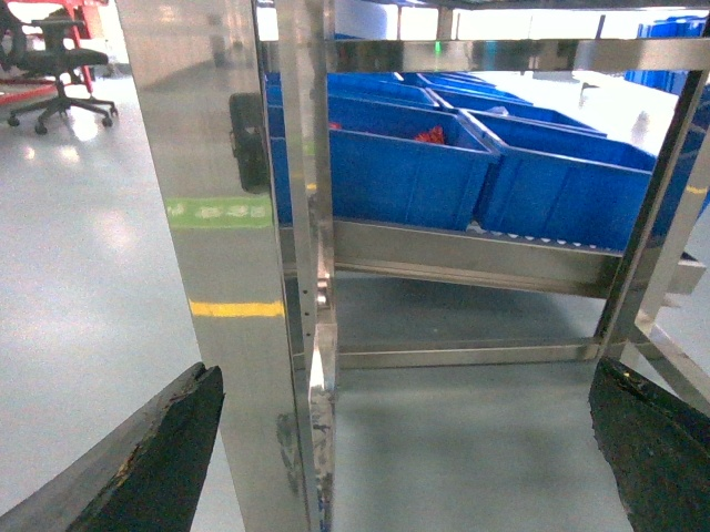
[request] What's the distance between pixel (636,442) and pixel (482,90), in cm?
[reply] 198.9 cm
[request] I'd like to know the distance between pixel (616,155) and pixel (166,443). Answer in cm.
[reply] 134.4 cm
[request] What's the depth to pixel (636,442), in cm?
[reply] 8.4 cm
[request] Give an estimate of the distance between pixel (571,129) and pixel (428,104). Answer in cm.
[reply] 38.8 cm
